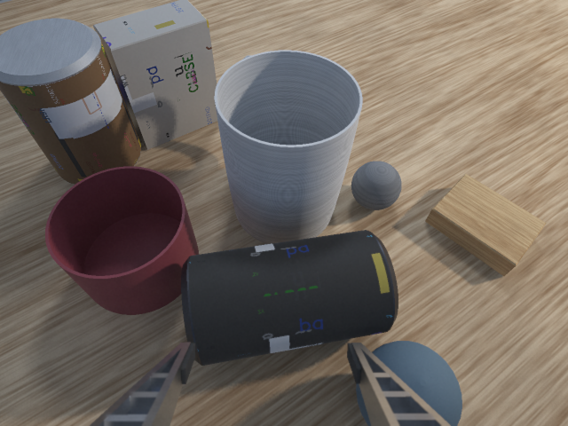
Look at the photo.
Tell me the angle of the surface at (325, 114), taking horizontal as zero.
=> 89 degrees.
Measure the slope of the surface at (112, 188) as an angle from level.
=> 90 degrees.
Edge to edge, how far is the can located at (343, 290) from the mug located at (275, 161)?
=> 0.7in.
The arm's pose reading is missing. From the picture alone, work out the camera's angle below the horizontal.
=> 55 degrees.
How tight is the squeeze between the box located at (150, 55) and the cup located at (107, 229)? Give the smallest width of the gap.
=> 2.8in.
